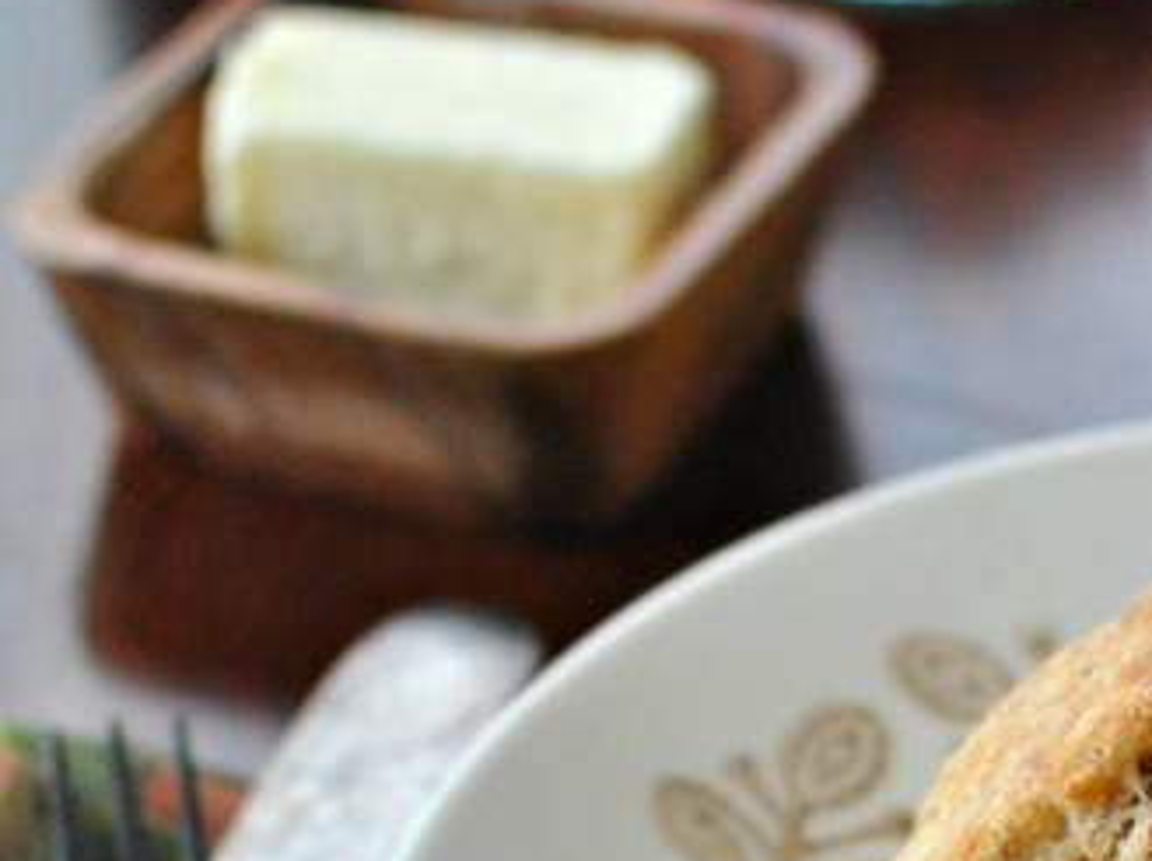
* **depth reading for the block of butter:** 70.7 cm
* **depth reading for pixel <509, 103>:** 71.6 cm
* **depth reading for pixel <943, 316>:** 75.3 cm
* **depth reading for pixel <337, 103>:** 71.3 cm
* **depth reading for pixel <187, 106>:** 72.9 cm
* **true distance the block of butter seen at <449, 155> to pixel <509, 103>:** 1.4 cm
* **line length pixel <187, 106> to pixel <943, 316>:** 10.7 cm
